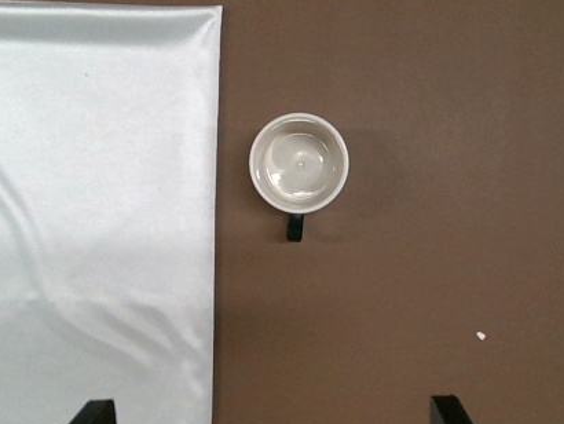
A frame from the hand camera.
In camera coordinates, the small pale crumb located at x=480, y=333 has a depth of 0.586 metres.
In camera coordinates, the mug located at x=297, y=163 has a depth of 0.586 metres.
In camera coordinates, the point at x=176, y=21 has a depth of 0.585 metres.
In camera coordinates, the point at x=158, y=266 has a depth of 0.603 metres.
